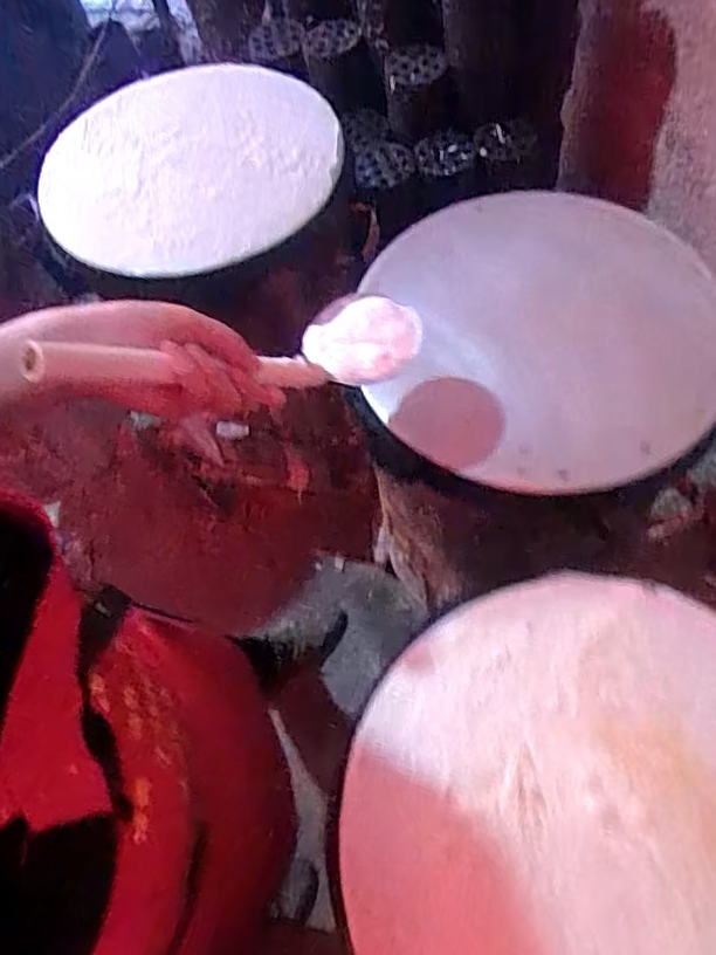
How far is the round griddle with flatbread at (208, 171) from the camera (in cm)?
83.2
